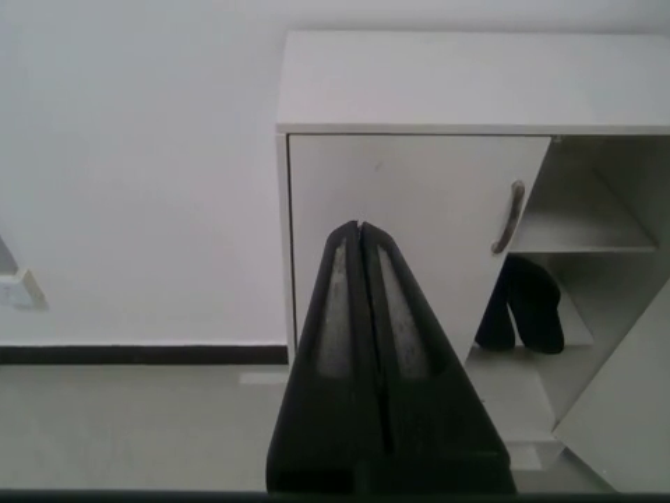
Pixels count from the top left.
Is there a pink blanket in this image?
no

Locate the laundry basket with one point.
This image doesn't seem to have a laundry basket in it.

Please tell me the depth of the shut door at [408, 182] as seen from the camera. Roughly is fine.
493 mm

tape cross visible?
no

